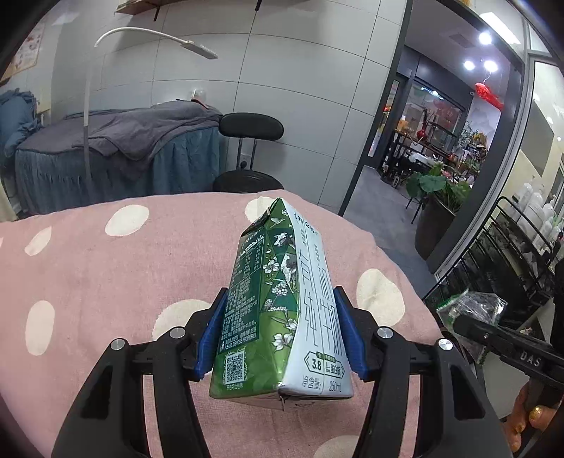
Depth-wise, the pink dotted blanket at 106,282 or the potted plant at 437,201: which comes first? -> pink dotted blanket
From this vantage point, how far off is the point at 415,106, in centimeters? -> 299.5
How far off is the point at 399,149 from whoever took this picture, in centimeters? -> 336.9
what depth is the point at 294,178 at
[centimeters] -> 119.5
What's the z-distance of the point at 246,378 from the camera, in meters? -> 0.064
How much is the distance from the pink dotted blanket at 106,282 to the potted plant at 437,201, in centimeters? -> 214.6
